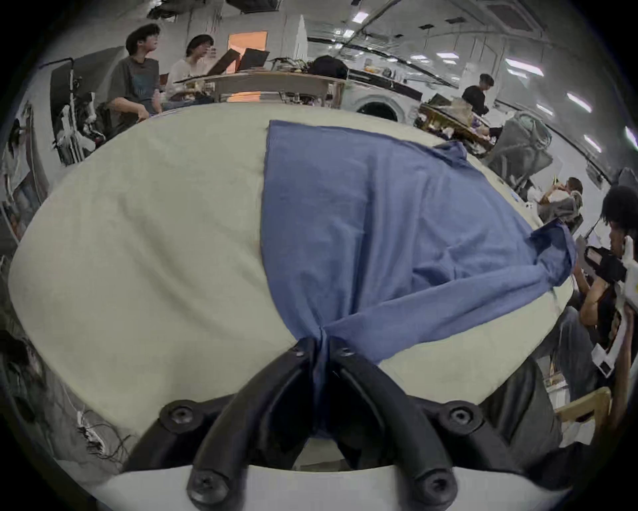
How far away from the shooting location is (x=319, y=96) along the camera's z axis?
100.5cm

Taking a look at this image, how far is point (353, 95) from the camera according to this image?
98.0 centimetres

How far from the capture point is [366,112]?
43.00 inches

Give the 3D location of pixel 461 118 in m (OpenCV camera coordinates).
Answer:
(1.184, -1.153, 0.999)

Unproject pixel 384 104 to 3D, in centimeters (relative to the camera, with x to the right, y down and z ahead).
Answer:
(47.5, -109.5, 103.1)

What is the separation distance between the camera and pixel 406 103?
99.3 cm

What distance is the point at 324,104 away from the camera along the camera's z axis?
3.503ft

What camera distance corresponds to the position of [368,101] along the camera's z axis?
1.014 meters

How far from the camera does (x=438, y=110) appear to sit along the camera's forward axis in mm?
991

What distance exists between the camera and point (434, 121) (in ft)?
3.539

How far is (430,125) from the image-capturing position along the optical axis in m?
1.123
